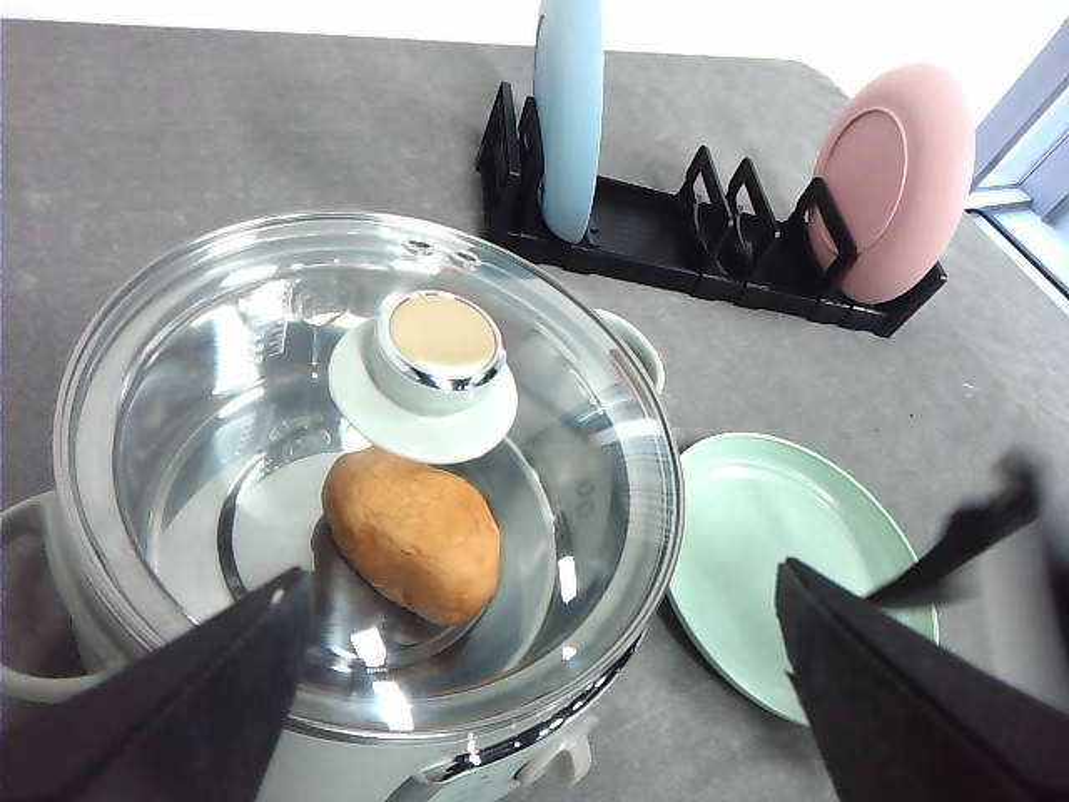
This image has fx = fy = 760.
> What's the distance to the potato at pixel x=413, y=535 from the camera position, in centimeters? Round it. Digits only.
33
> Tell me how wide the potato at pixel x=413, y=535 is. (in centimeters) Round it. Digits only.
6
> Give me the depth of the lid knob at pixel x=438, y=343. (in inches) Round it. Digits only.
10
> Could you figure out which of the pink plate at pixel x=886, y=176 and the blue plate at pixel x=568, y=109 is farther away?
pink plate
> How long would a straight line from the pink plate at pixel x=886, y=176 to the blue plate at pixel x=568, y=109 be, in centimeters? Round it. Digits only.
29
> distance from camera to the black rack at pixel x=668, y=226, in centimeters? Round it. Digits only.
71
